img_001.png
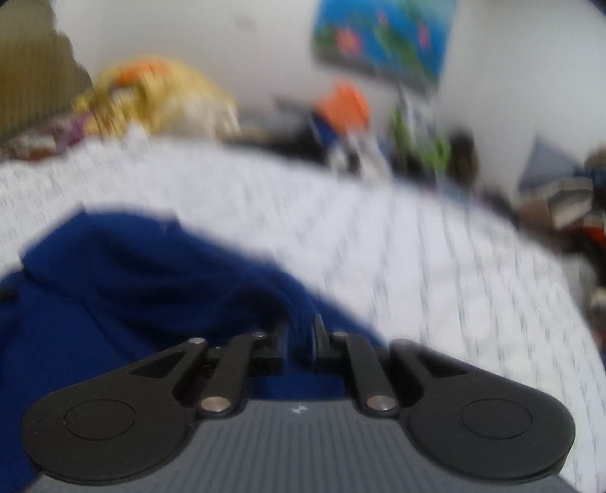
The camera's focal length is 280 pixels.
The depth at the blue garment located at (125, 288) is 24.3 centimetres.
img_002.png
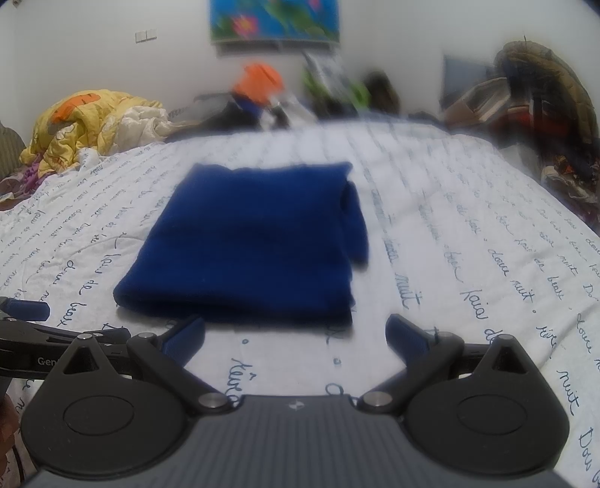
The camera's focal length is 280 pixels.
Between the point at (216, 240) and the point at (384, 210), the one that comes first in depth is the point at (216, 240).
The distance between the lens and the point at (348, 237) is 26.9 centimetres.
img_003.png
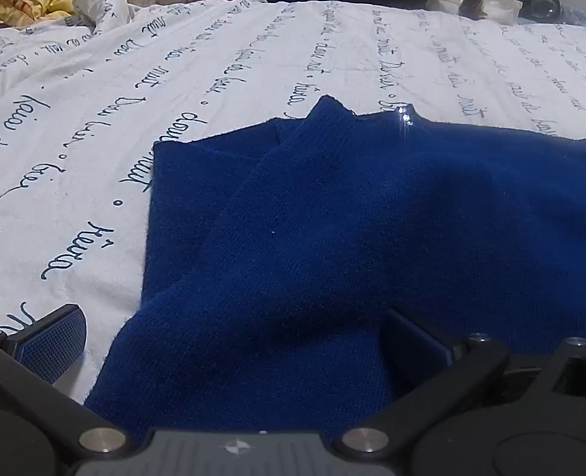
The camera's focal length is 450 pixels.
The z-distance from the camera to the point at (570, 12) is 79.3 centimetres.
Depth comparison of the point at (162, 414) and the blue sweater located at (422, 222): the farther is the blue sweater located at (422, 222).
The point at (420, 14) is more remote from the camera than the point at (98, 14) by 12.4 centimetres.
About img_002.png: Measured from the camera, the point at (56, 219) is 39.9 centimetres away.
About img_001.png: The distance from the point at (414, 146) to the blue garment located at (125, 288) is 236.9 centimetres.
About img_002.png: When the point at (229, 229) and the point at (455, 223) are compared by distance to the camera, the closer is the point at (229, 229).
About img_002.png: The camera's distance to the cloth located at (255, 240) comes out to 25.6 centimetres.
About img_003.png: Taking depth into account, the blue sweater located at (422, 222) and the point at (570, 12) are 100.4 centimetres apart.
